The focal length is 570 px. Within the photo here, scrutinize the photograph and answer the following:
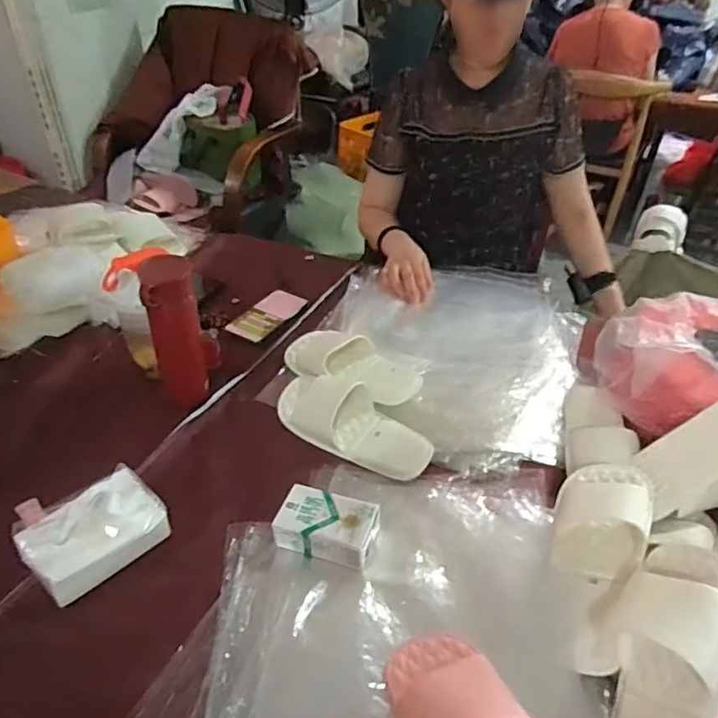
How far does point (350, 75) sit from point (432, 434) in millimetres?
2373

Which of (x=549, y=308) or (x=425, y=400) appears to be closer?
(x=425, y=400)

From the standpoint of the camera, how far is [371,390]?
799 mm

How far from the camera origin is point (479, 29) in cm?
102.5

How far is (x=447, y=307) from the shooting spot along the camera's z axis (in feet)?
3.317

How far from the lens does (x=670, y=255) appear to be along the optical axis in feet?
4.005

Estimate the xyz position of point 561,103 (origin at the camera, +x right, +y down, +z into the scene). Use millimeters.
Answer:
(384, -480, 1105)

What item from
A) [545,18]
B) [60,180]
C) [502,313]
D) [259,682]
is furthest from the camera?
[545,18]

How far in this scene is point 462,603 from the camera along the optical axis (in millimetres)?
583

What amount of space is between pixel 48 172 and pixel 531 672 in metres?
1.897

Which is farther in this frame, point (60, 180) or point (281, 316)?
point (60, 180)

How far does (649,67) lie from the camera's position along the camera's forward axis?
197.9 centimetres

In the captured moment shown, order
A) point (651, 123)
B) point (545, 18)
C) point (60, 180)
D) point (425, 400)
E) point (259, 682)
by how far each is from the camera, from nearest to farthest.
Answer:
point (259, 682) → point (425, 400) → point (60, 180) → point (651, 123) → point (545, 18)

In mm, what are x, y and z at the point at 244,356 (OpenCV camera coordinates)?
(-177, -2, 894)

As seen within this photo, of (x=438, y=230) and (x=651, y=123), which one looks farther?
(x=651, y=123)

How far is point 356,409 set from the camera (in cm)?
77.9

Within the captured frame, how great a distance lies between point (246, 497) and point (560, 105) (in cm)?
92.5

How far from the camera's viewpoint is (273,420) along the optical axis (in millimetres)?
798

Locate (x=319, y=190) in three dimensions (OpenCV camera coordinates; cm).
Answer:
(-13.6, -58.4, 203.7)

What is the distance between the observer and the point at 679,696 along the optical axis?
0.468 m

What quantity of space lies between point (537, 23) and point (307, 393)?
2.198 metres

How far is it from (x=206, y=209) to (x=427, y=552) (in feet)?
4.674

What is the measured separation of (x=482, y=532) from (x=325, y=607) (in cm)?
19.5
